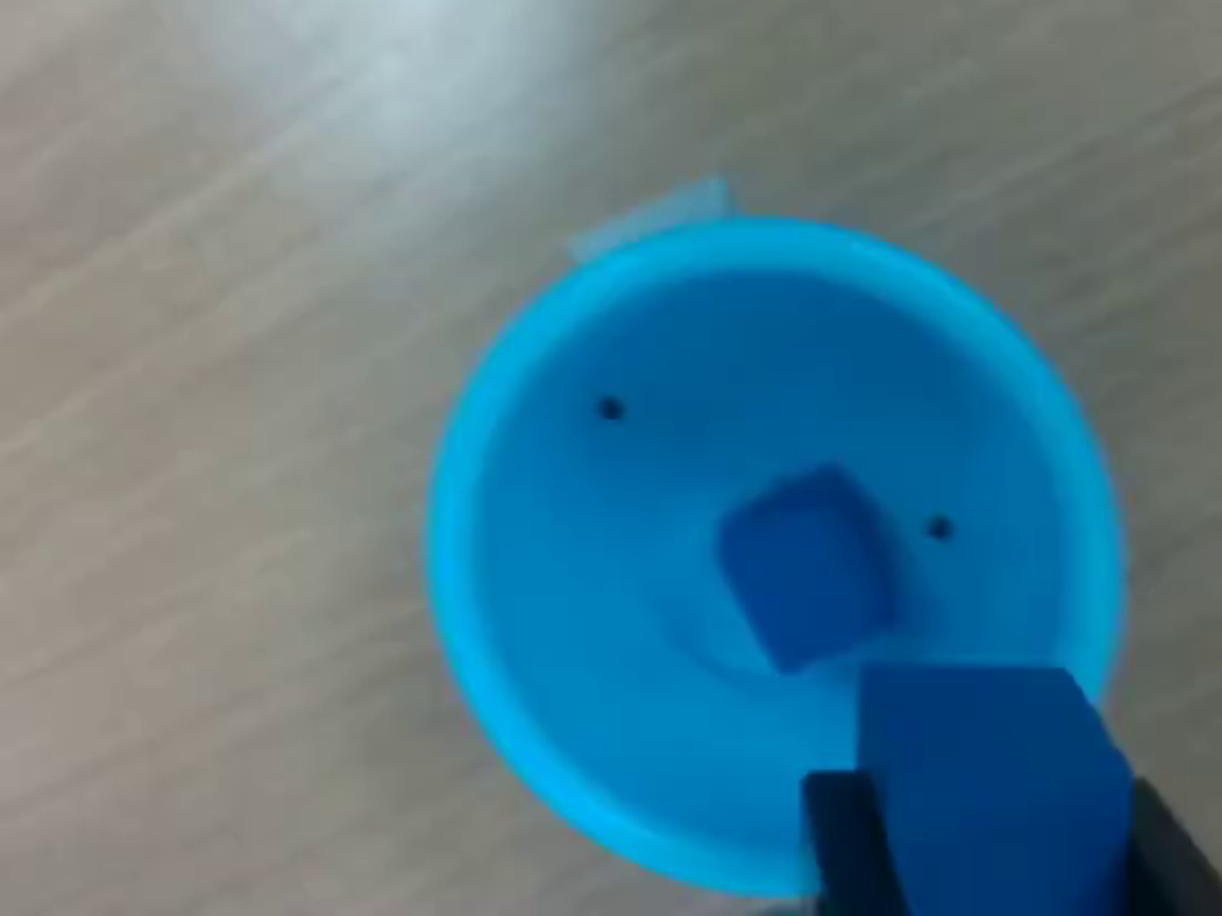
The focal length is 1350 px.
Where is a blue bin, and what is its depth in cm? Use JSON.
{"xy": [721, 360], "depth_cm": 26.0}
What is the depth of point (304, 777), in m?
0.287
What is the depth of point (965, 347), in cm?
18.8
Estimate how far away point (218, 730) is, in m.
0.287
